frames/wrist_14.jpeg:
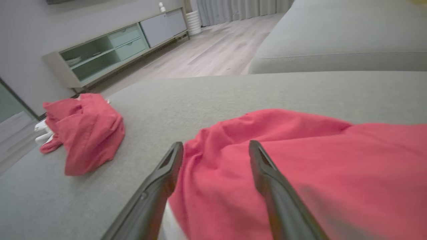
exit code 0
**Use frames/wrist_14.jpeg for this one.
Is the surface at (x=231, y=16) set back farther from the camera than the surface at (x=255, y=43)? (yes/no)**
yes

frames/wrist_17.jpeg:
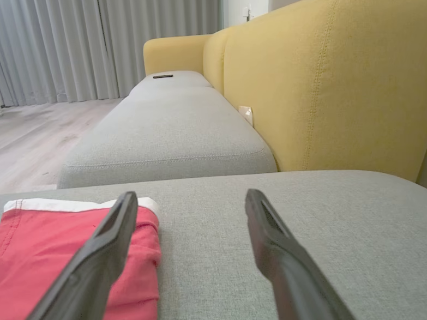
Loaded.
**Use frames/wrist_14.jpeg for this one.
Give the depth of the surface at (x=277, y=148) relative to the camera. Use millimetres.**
~132 millimetres

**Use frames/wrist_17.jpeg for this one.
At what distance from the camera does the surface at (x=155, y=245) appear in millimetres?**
~238 millimetres

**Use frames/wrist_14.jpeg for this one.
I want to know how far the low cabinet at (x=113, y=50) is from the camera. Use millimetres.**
~1798 millimetres

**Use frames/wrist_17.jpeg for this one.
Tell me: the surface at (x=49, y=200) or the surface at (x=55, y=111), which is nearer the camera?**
the surface at (x=49, y=200)

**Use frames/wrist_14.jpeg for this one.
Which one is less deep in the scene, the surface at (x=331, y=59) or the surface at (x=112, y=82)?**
the surface at (x=331, y=59)

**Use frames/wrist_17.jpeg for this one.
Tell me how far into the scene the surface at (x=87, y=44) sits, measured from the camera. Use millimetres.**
~3337 millimetres

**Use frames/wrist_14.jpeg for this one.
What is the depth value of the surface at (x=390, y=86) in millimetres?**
~206 millimetres

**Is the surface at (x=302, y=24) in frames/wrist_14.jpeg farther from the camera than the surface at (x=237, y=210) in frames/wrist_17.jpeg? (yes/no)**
yes

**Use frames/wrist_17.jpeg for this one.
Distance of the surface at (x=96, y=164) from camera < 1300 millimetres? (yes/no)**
yes

